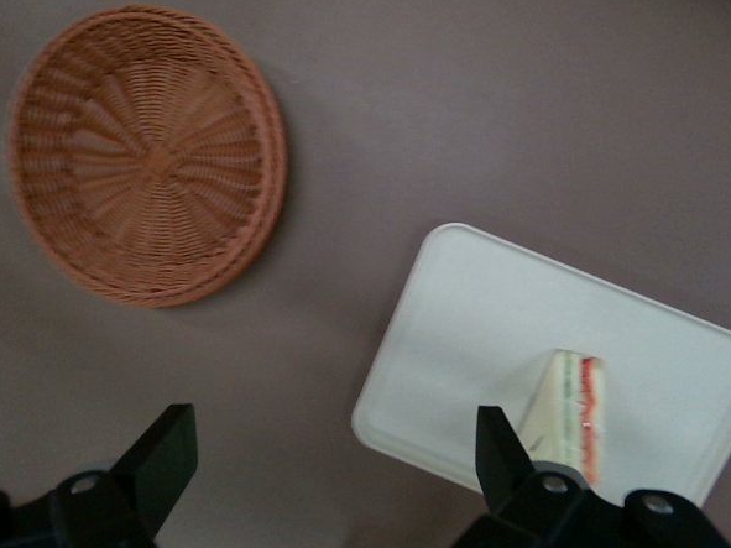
hmm, the tray seen at (471, 327)... left of my hand or right? Tell me briefly.
Answer:
Easy: right.
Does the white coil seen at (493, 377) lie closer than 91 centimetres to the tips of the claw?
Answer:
This photo doesn't show any white coil.
